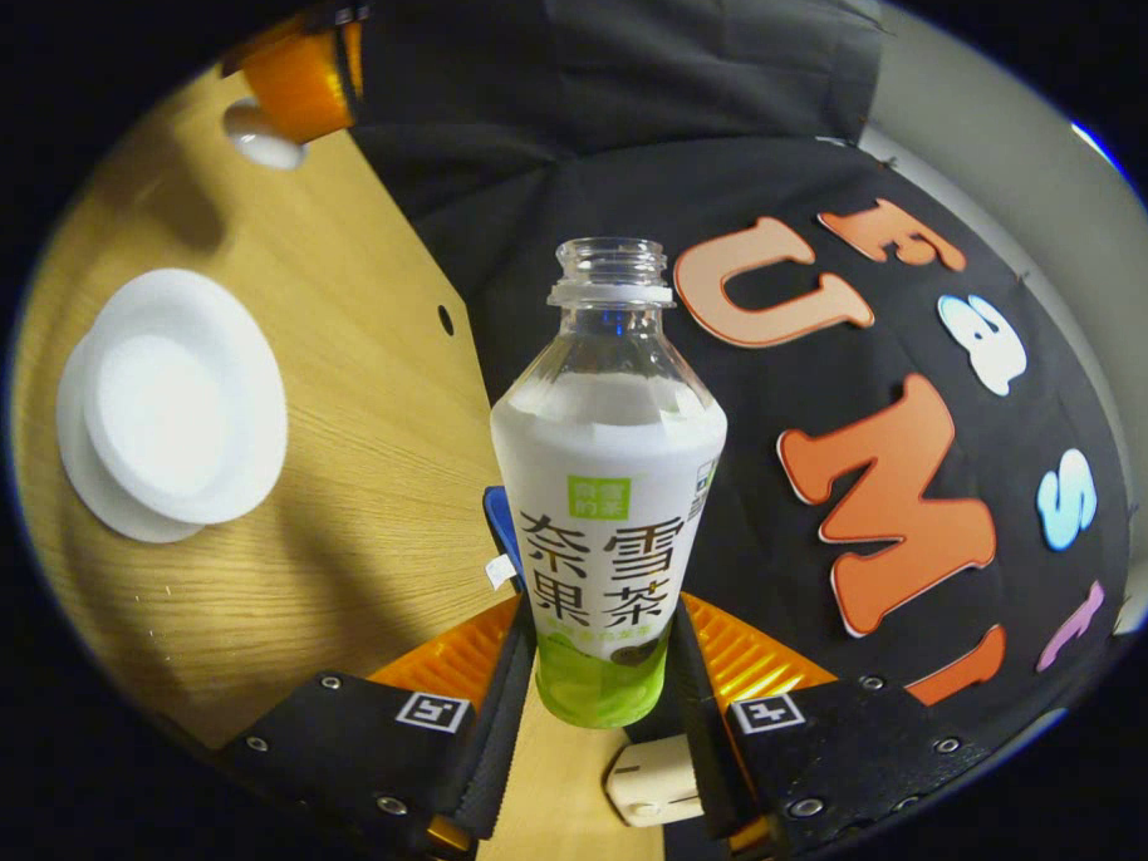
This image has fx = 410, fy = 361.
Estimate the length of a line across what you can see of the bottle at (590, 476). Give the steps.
Real size ≈ 4.8 cm
Edges: (496, 452), (702, 506)
Size in the image = √((702 - 496)² + (506 - 452)²) = 213 px
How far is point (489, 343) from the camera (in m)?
0.612
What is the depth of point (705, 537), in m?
0.516
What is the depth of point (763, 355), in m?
0.538
